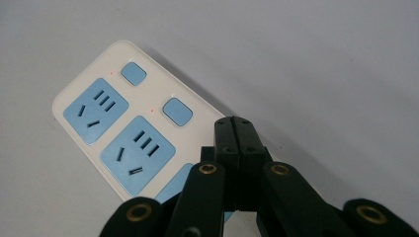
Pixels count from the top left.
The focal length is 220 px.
Q: i need the depth for the power strip @ x=114, y=123
I need it in mm. No need to be exact. Return JSON.
A: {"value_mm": 128}
Q: Work out whether the surface at x=163, y=22 or the surface at x=268, y=136 is the more distant one. Return JSON.
A: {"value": "surface at x=163, y=22"}
Q: How far is the surface at x=356, y=177 from where the picture was taken? I need it in mm. No need to be exact. Return JSON.
A: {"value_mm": 123}
Q: How far away does the surface at x=306, y=85 sit from the point where this was shot? I need it in mm. No need to be exact. Return JSON.
A: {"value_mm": 145}
